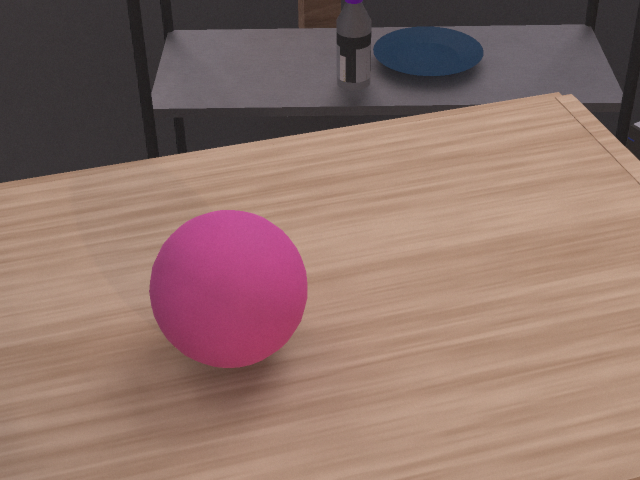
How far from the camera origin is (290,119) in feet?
7.533

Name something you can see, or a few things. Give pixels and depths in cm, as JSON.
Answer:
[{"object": "ball", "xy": [228, 288], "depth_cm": 24.3}]

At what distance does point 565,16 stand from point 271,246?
8.524ft

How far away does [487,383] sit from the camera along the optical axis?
263 mm

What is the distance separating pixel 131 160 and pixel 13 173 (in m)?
0.241

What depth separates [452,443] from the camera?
0.810 feet

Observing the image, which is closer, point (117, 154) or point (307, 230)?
point (307, 230)

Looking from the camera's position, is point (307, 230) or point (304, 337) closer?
point (304, 337)

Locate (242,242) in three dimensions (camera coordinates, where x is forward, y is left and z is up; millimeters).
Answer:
(248, 18, -1)

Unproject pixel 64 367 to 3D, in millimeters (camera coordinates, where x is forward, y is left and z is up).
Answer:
(270, 66, -33)

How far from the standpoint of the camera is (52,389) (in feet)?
0.864

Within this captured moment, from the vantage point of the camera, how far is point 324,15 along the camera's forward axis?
2.505m

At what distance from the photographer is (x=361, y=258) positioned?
305mm

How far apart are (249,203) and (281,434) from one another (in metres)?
0.099

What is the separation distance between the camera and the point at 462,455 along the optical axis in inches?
9.60

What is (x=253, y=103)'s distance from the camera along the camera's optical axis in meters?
1.746

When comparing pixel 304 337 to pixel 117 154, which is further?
pixel 117 154

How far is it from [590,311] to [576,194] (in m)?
0.057
